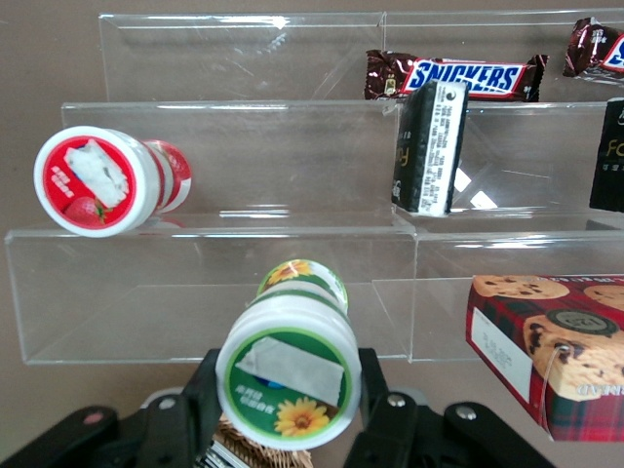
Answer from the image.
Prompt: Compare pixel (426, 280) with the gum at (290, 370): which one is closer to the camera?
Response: the gum at (290, 370)

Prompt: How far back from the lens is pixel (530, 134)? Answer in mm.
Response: 318 mm

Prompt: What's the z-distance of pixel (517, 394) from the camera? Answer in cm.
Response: 16.1 cm

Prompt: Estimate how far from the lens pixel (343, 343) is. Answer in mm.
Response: 130 mm

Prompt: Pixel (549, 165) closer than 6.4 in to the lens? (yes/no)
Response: no

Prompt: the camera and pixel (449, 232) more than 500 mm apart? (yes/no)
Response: no

